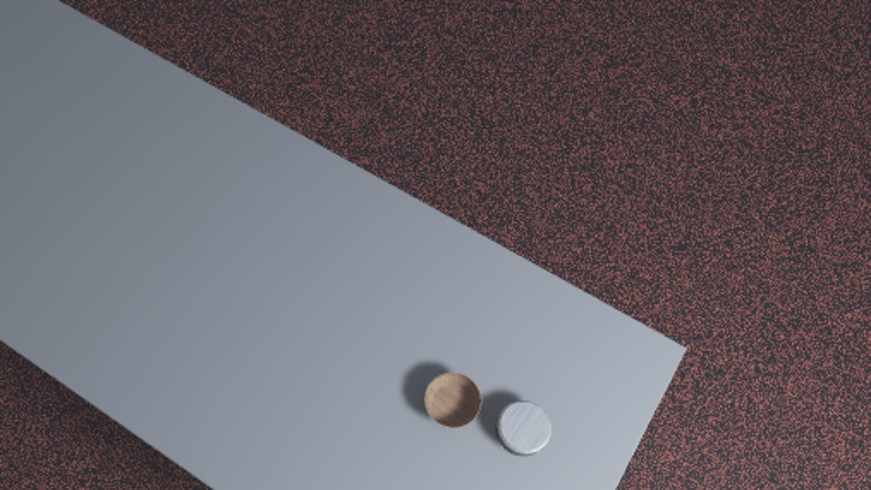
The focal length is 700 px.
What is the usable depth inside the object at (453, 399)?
Roughly 1.2 inches.

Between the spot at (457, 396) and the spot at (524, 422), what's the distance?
Roughly 4.6 inches.

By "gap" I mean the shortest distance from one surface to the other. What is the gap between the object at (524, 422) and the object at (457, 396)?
Roughly 1.2 inches.

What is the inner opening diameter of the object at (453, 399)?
Roughly 3.5 inches.

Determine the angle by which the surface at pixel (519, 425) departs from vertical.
Roughly 90°.

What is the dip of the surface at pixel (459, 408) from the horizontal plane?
Roughly 1°.

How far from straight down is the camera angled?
Roughly 28°.

